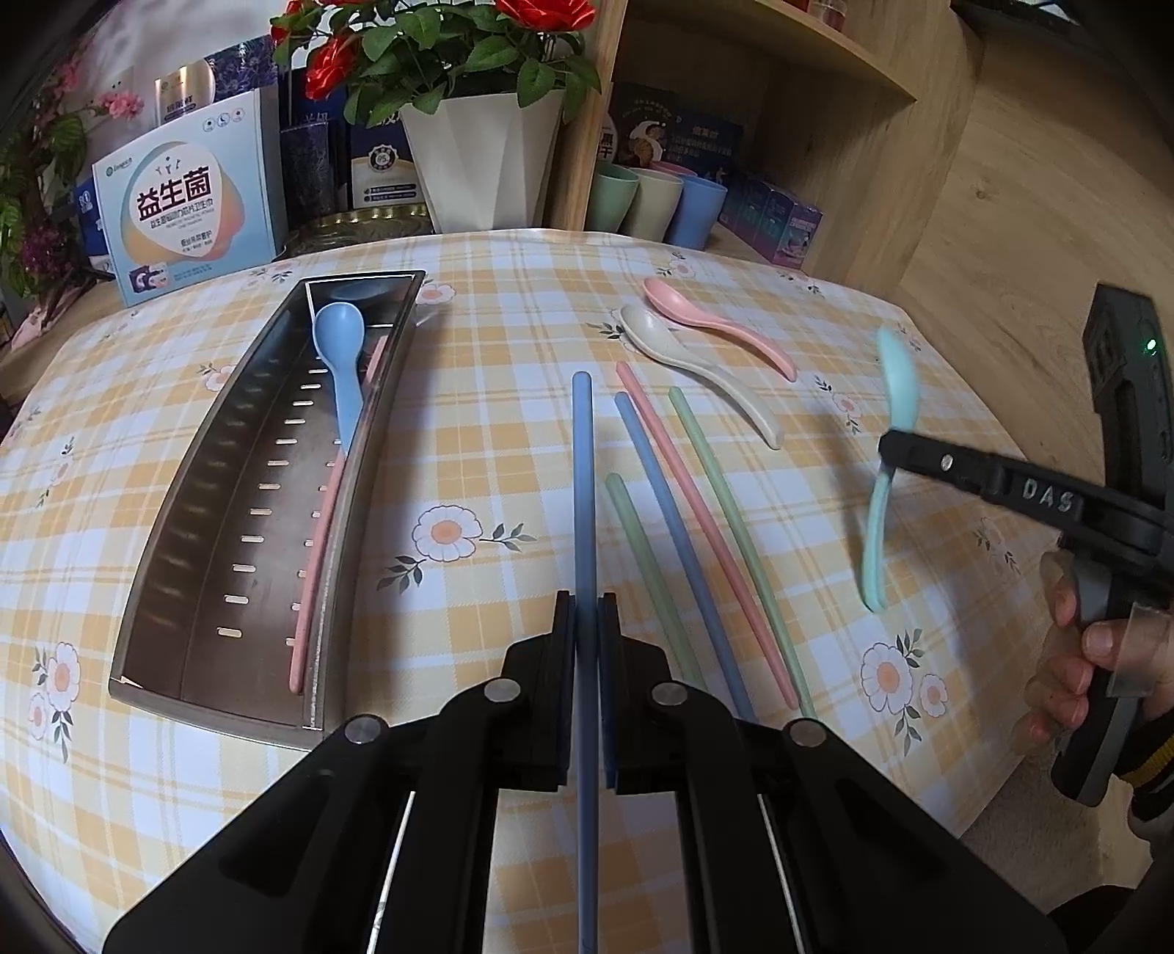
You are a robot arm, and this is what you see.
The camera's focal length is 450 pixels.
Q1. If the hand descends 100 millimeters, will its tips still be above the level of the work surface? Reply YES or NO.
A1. NO

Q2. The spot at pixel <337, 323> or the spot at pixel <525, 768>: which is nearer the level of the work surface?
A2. the spot at pixel <337, 323>

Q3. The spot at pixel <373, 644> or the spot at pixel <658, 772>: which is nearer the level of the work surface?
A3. the spot at pixel <373, 644>

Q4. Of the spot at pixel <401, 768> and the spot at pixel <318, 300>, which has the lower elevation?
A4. the spot at pixel <318, 300>

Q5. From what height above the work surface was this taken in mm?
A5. 169 millimeters

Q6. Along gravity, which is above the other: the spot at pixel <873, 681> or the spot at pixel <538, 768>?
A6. the spot at pixel <538, 768>

